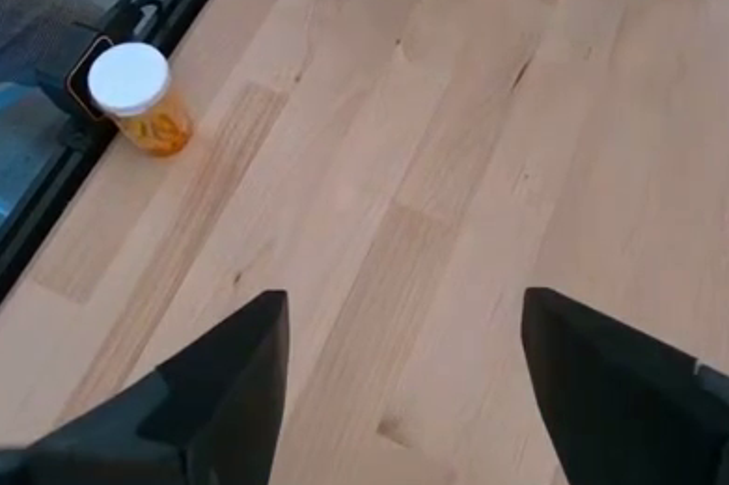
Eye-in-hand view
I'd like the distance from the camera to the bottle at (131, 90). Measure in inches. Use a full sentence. Measured from the camera, the bottle at (131, 90) is 13.5 inches away.
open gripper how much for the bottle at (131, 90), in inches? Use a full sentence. In reality, the bottle at (131, 90) is 1.5 inches wide.
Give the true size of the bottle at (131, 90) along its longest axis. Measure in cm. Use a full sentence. The maximum extent of the bottle at (131, 90) is roughly 7.6 centimetres.
